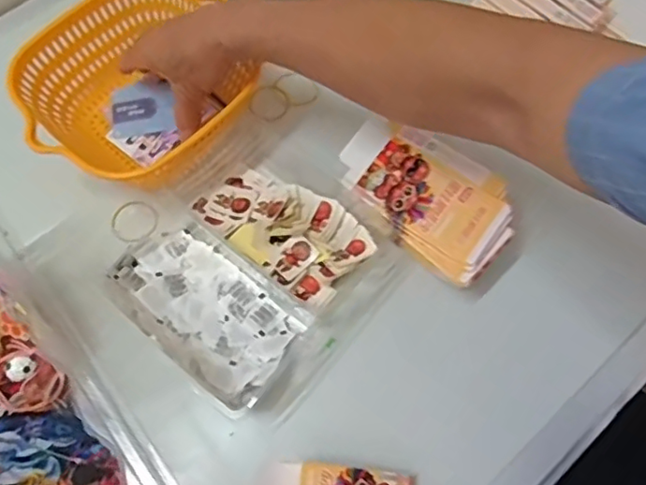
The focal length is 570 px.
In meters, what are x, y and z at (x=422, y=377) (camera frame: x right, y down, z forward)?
(0.099, 0.135, 0.573)

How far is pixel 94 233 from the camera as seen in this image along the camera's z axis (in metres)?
0.550

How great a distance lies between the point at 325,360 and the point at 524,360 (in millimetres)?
198

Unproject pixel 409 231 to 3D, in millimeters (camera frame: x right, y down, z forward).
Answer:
(72, -9, 479)

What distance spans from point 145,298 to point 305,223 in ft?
0.503

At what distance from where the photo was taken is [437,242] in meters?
0.470

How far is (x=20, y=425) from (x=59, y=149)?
226 mm

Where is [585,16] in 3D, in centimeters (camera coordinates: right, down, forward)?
(26.3, -22.6, 57.5)

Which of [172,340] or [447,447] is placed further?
[447,447]

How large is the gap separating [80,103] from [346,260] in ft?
1.095

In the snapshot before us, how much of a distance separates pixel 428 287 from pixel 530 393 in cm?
13.8

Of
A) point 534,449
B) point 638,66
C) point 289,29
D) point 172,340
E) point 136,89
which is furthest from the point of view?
point 136,89

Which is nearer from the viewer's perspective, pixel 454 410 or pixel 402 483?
pixel 402 483

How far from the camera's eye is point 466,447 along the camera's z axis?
0.558 metres

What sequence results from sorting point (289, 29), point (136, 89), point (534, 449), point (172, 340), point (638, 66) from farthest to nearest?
1. point (136, 89)
2. point (534, 449)
3. point (172, 340)
4. point (289, 29)
5. point (638, 66)

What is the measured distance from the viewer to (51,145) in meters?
0.494

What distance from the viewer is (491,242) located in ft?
1.547

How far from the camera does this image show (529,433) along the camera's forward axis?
1.785 ft

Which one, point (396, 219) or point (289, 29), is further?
point (396, 219)

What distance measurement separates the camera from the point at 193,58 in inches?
18.37

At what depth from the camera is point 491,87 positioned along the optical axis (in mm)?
336

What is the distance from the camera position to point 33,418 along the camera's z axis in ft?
1.488

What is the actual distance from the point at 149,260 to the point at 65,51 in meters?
0.253
